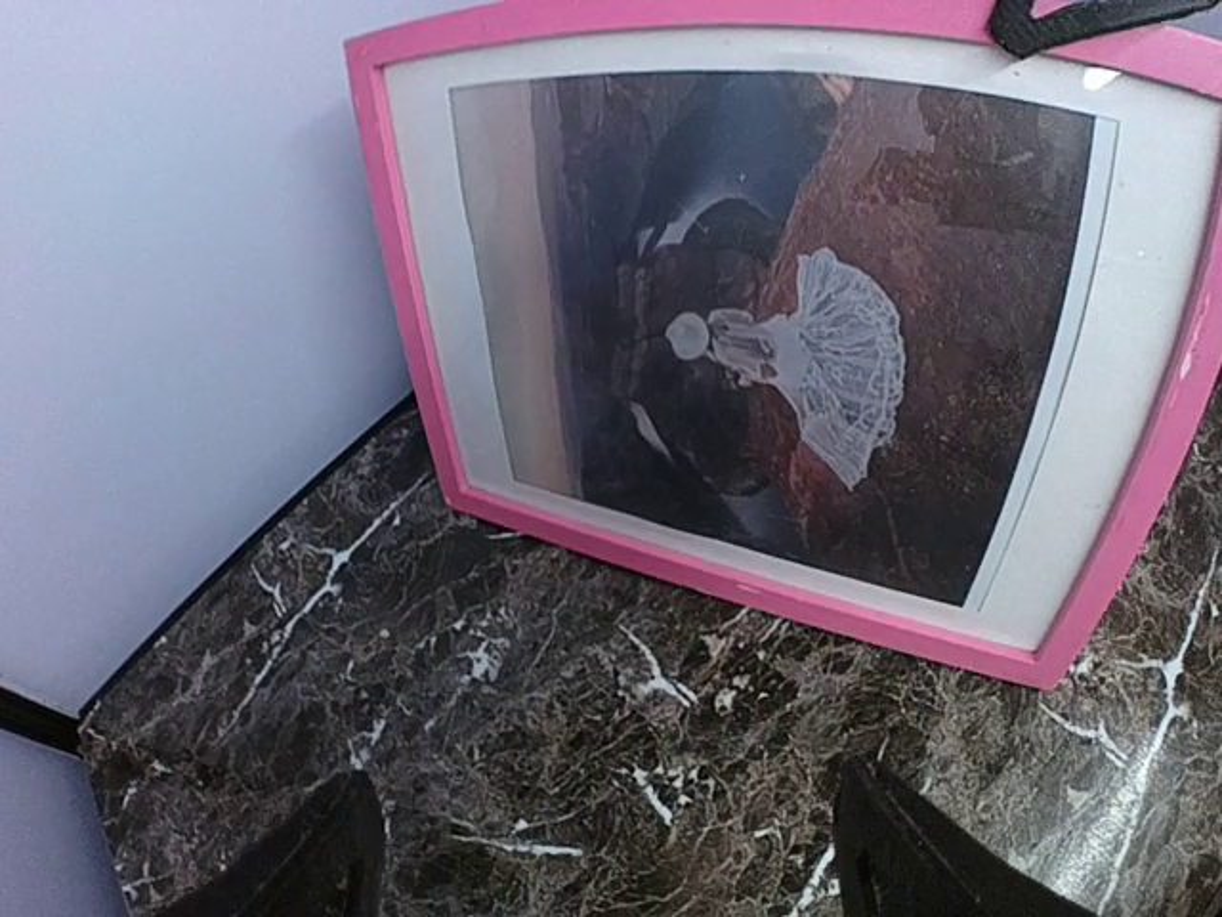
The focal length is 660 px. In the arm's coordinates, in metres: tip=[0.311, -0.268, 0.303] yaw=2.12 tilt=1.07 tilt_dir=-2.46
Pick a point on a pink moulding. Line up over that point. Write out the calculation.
Pink moulding: pixel (1135, 514)
Going straight down, the gripper lands at: (737, 853)
Error right in the picture ≈ 0.205 m
Error up in the picture ≈ 0.099 m
Picture right, in the arm's axes = (cos(yaw), sin(yaw)) = (cos(2.12), sin(2.12)) = (-0.522, 0.853)
Picture up, in the arm's axes = (-sin(yaw), cos(yaw)) = (-0.853, -0.522)
Move = error right × picture right + error up × picture up = 0.205 × (-0.522, 0.853) + 0.099 × (-0.853, -0.522) = (-0.191, 0.123) m
Goal = tip + move = (0.311, -0.268) + (-0.191, 0.123) = (0.120, -0.145) m
Length of the move = √((-0.191)² + 0.123²) = 0.227 m
Already lined up (within 0.02 m)? 0.227 ≥ 0.02, so no
